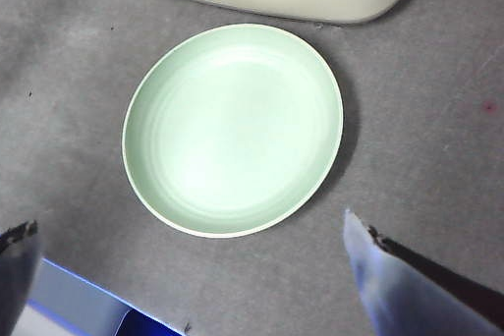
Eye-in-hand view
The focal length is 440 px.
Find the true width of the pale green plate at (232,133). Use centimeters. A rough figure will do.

19 cm.

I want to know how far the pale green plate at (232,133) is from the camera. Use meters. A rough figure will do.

0.40 m.

